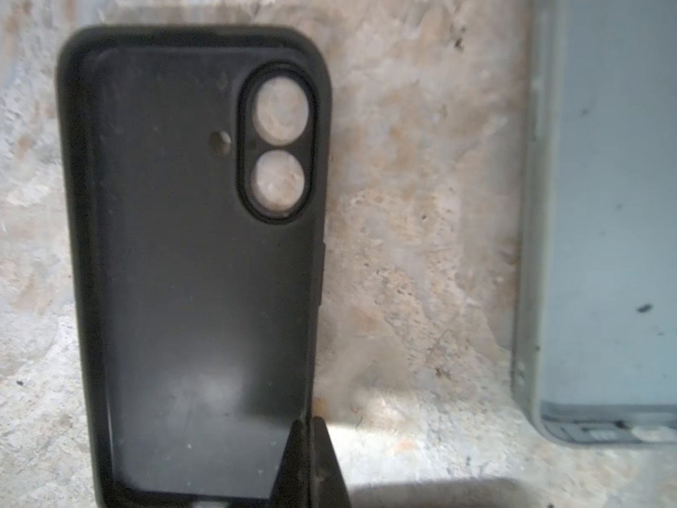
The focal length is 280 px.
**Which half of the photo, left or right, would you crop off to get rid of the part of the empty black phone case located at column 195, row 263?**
left

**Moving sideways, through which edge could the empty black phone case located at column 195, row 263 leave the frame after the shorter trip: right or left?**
left

